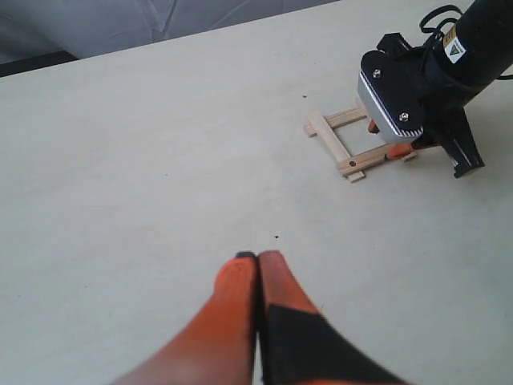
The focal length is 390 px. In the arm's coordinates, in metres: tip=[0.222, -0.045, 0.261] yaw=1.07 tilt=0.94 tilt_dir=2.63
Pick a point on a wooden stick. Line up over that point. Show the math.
Wooden stick: at (333, 143)
Where the gripper would land: (252, 382)
Error right in the image ≈ 0.103 m
Error up in the image ≈ 0.271 m
Image right, in the arm's axes = (cos(yaw), sin(yaw)) = (cos(1.07), sin(1.07)) = (0.480, 0.877)
Image up, in the arm's axes = (-sin(yaw), cos(yaw)) = (-0.877, 0.480)
Move = error right × image right + error up × image up = 0.103 × (0.480, 0.877) + 0.271 × (-0.877, 0.480) = (-0.188, 0.220) m
New position = tip + move = (0.222, -0.045) + (-0.188, 0.220) = (0.034, 0.175) m
Distance to move = √((-0.188)² + 0.220²) = 0.289 m
Lined up before the move (within 0.02 m)? 0.289 ≥ 0.02, so no
